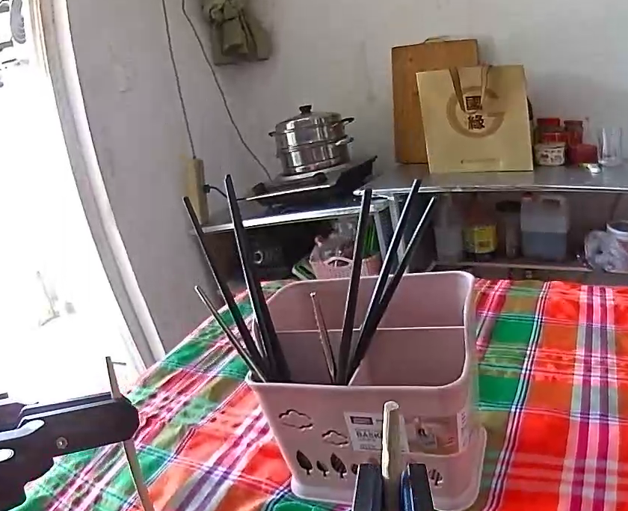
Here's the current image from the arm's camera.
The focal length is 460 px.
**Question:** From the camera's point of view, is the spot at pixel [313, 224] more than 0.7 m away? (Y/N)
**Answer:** Y

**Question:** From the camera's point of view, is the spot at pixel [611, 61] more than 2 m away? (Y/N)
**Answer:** N

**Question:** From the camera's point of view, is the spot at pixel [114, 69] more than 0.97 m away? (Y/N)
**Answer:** Y

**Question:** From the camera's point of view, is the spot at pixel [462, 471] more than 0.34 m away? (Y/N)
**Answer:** N

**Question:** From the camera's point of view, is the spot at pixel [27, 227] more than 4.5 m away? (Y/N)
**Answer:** N

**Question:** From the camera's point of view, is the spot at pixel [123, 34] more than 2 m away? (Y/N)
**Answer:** N

